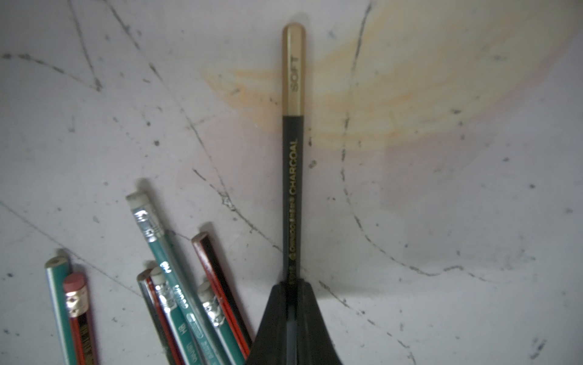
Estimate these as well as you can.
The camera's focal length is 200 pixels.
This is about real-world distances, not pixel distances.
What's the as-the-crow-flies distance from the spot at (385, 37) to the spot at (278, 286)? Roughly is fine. About 97 mm.
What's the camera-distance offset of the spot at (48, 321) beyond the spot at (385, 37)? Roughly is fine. About 45 mm.
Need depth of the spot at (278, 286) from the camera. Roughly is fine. About 90 mm.
